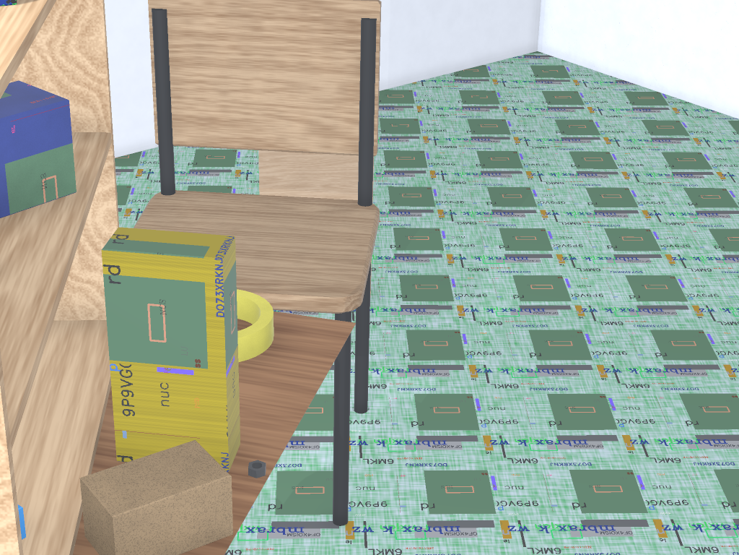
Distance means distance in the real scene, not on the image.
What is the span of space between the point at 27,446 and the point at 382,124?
3358 mm

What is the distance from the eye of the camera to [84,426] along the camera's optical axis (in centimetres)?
108.7

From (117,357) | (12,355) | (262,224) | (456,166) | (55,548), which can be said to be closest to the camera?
(12,355)

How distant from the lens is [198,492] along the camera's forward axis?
0.947 metres

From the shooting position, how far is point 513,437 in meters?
2.756

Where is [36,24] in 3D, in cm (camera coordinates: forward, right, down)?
(83.0, -20.0, -15.2)

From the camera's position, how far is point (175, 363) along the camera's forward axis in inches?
39.88

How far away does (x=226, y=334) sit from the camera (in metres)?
1.000

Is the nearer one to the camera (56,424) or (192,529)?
(192,529)

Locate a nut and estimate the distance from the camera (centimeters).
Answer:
(257, 469), 104.2 centimeters

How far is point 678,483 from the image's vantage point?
2.626 meters

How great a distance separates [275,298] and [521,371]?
87.2 centimetres

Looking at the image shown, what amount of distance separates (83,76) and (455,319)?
6.951ft

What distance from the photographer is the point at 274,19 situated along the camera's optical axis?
2487 millimetres

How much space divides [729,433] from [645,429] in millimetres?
168

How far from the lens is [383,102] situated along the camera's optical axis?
4532 millimetres

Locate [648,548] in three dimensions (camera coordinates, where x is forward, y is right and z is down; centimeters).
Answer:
(244.3, 49.2, 47.8)

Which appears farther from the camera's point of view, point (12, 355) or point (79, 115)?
point (79, 115)
